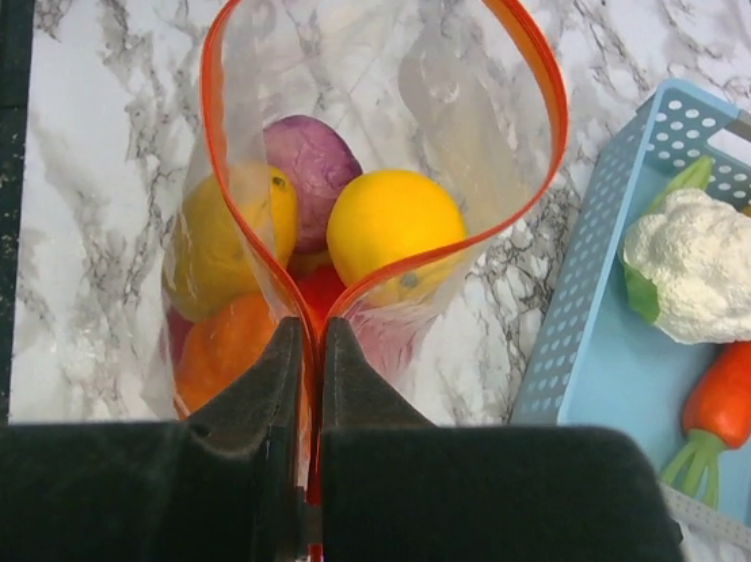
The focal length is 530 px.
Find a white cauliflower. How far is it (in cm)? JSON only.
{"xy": [701, 251], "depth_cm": 36.0}
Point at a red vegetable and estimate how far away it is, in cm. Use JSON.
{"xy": [723, 406], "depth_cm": 37.6}
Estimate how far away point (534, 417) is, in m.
0.340
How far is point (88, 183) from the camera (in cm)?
38.7
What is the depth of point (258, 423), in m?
0.078
